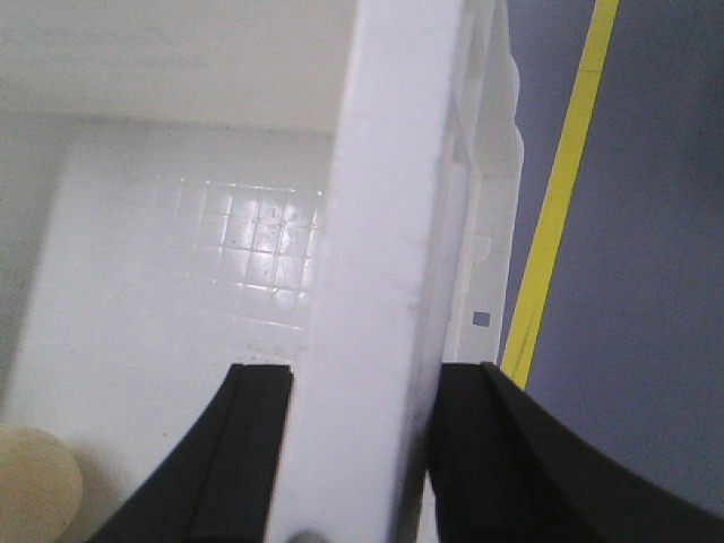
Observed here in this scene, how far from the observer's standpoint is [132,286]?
1.287ft

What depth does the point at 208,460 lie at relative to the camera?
0.265 feet

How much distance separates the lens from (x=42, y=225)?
457mm

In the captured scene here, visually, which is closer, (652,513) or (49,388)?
(652,513)

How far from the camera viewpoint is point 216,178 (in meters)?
0.360

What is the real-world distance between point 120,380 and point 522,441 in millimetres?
353

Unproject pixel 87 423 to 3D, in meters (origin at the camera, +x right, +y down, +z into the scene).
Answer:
(-0.183, 0.114, 0.378)

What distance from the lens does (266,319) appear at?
0.351 m

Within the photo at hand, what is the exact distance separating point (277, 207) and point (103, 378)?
0.173 meters

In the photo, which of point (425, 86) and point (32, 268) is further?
point (32, 268)

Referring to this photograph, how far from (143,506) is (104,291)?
1.203ft

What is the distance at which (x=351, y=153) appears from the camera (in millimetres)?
83

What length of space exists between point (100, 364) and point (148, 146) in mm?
155

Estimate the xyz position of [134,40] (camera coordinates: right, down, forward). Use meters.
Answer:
(-0.108, -0.101, 0.268)

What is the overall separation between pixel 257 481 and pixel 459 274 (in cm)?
18.7

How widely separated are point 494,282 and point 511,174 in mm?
51

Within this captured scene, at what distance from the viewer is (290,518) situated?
6.8 centimetres

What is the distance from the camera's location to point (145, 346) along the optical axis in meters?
0.376

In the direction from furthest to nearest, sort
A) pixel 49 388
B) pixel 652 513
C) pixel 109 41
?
pixel 49 388 > pixel 109 41 > pixel 652 513

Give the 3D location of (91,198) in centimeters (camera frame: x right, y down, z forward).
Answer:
(-20.4, -4.1, 42.5)

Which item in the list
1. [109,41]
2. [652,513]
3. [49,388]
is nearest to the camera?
[652,513]

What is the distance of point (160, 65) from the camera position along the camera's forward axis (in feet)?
0.939
